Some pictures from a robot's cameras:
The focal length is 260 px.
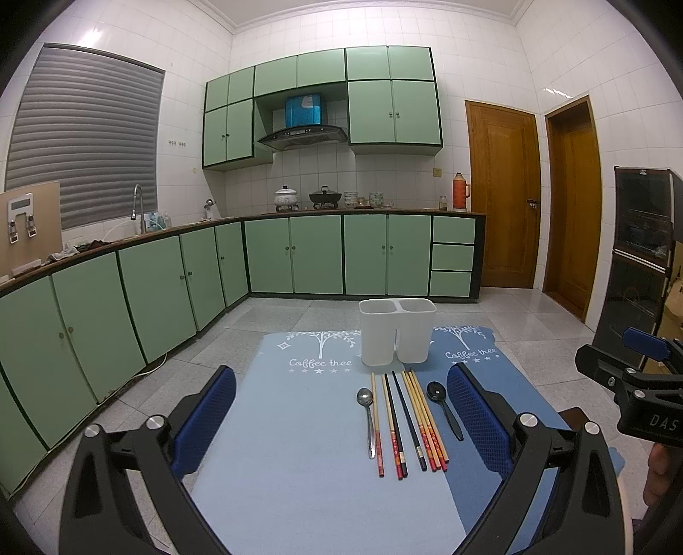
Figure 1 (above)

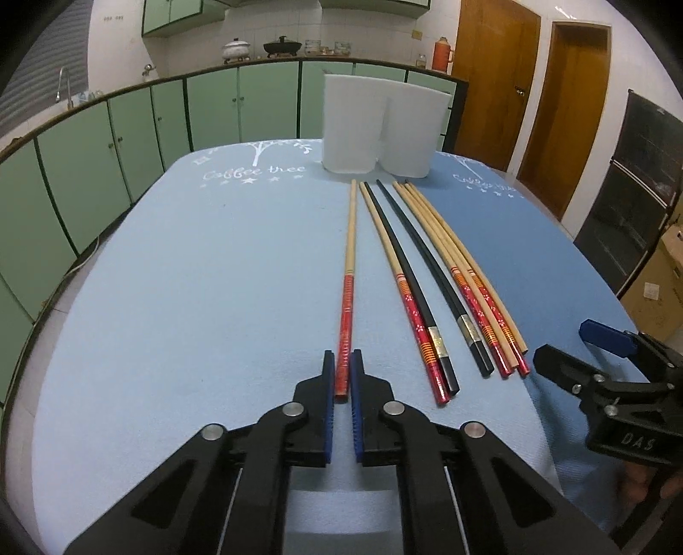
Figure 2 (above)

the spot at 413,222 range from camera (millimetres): 229
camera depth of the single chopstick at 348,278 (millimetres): 167
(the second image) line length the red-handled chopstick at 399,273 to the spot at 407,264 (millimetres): 14
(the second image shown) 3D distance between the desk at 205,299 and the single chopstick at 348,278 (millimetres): 93
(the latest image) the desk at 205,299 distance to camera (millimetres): 150
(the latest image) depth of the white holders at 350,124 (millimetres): 248
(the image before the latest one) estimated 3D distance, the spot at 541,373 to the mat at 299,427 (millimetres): 1448
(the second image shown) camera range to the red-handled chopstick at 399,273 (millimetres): 173
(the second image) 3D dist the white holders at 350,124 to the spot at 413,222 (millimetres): 134
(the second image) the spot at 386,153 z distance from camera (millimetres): 295
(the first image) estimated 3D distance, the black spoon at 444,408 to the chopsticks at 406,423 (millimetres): 74
